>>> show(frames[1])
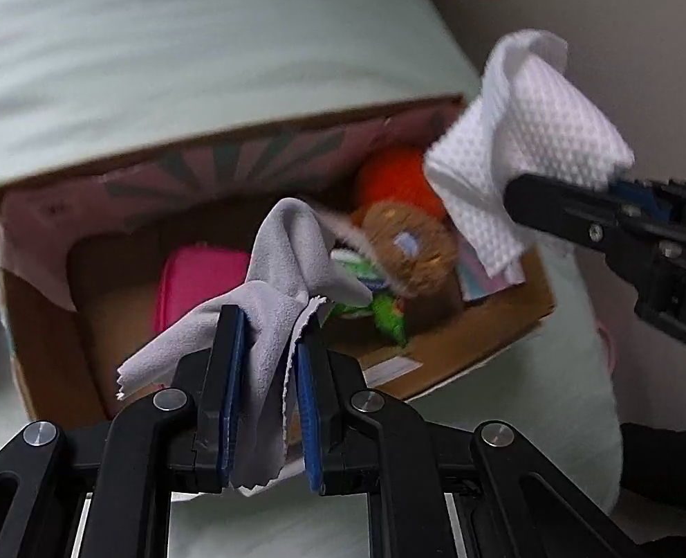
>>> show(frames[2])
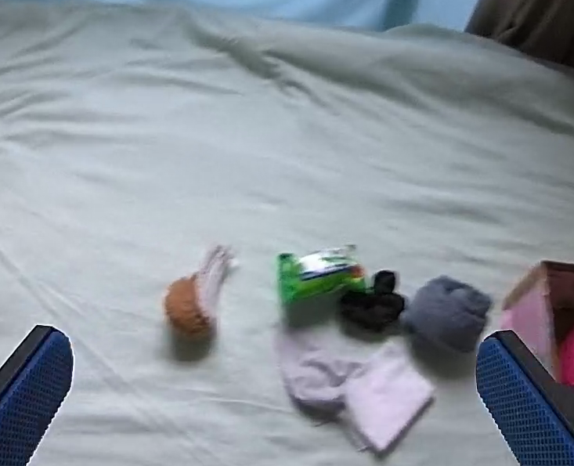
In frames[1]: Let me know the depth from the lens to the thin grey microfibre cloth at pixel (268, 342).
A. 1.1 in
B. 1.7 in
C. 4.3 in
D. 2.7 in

C. 4.3 in

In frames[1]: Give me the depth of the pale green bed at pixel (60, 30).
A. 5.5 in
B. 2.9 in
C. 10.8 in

C. 10.8 in

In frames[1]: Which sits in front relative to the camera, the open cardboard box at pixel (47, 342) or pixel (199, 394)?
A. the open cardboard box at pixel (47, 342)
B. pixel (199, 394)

B. pixel (199, 394)

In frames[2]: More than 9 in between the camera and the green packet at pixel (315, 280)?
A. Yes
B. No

A. Yes

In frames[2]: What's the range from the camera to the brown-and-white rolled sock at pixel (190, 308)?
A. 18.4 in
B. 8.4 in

A. 18.4 in

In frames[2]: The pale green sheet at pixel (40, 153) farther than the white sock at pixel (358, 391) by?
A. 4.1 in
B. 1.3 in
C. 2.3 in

A. 4.1 in

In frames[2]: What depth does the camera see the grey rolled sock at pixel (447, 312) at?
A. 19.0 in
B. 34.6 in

A. 19.0 in

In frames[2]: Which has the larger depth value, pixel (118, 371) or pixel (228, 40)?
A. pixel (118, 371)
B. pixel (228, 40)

B. pixel (228, 40)

